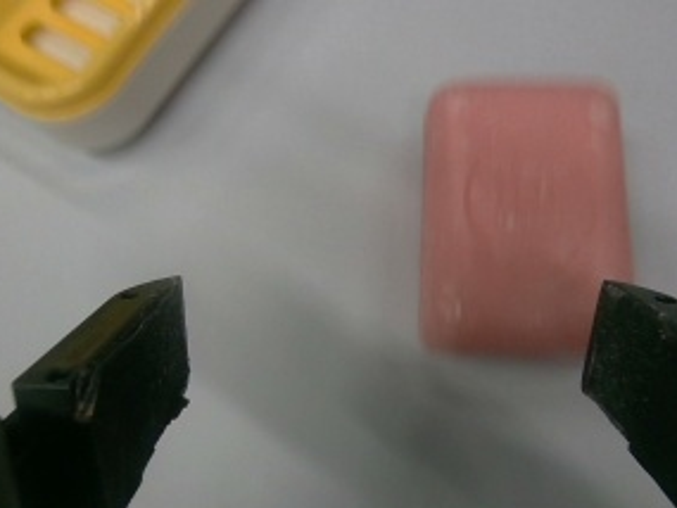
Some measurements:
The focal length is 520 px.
Operator: For a two-finger grasp, how wide is the pink soap bar? (Unit: centimetres)
Robot: 5.0 cm
